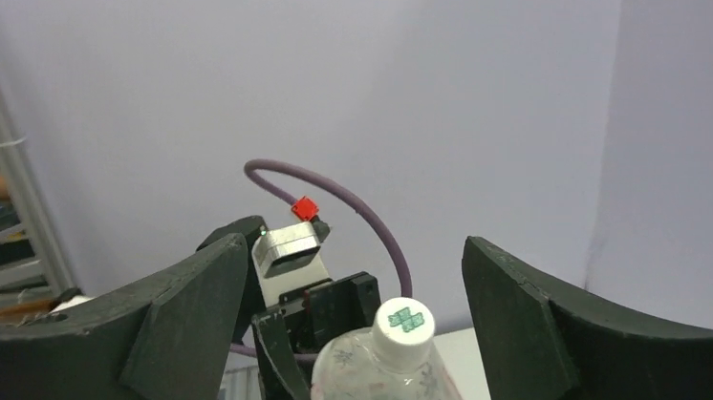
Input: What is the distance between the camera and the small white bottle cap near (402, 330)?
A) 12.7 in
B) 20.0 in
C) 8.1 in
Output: C
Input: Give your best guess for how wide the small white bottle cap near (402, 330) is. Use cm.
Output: 3.0 cm
